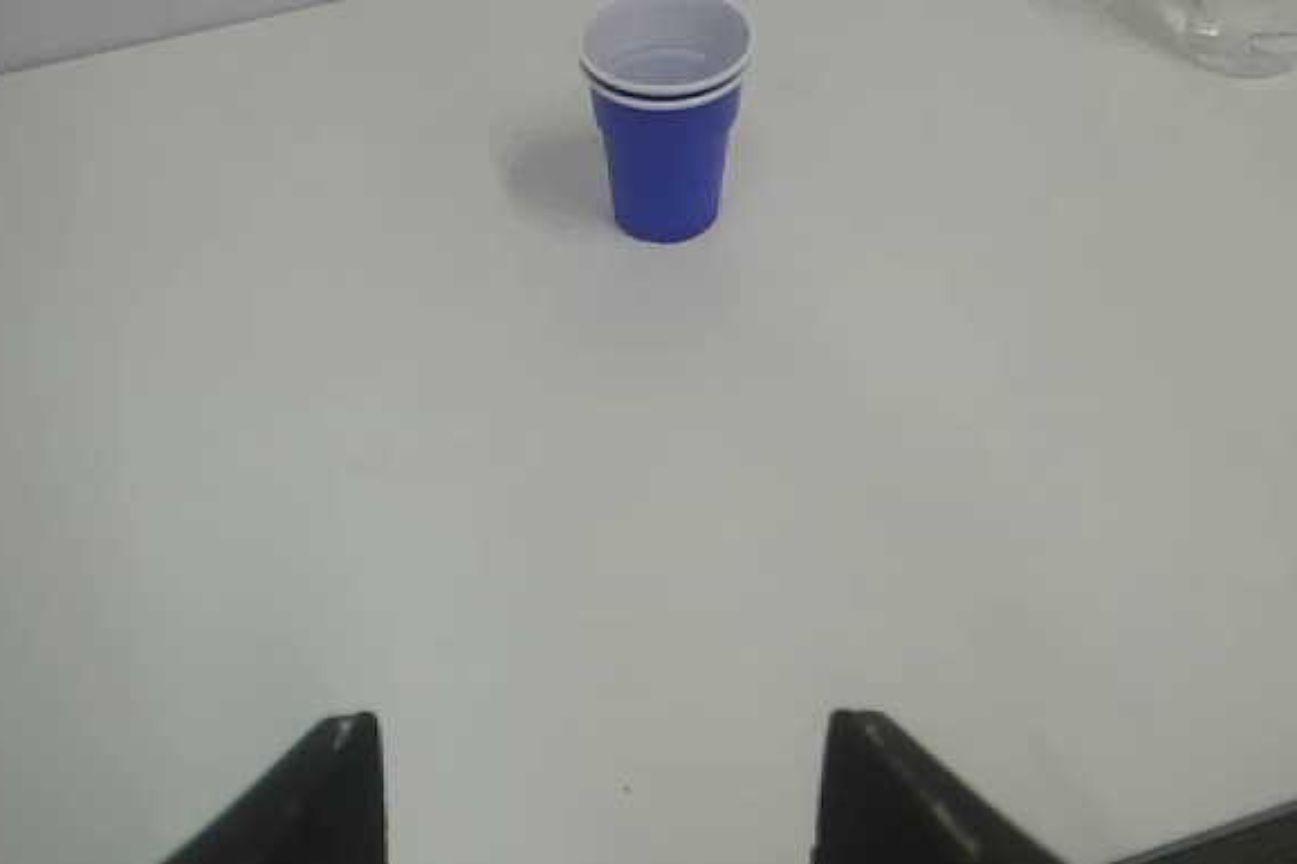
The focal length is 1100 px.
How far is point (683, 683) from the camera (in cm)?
37.8
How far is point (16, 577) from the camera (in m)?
0.422
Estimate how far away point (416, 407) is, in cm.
45.9
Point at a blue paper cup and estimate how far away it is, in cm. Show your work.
Position in the image: (665, 115)
Edges: (595, 122), (734, 122)
Span in pixels = 734 - 595 = 139 px
True span ≈ 5.8 cm
Depth = focal length · true span / span in pixels = 1100 · 5.8 / 139 = 45.9 cm
